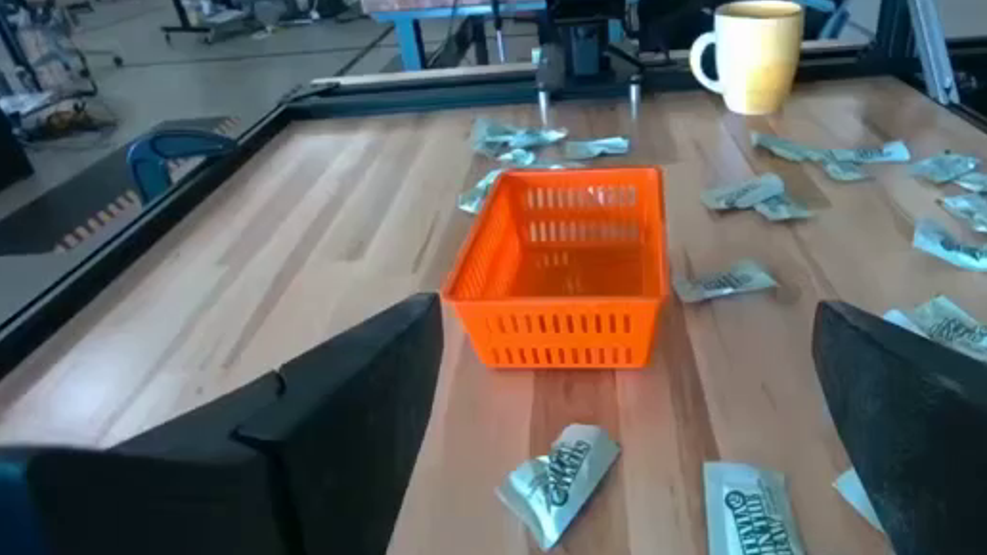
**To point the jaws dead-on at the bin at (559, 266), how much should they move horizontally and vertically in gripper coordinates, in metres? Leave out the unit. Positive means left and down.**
[+0.027, +0.120]

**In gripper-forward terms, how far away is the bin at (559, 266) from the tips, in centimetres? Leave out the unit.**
29.9

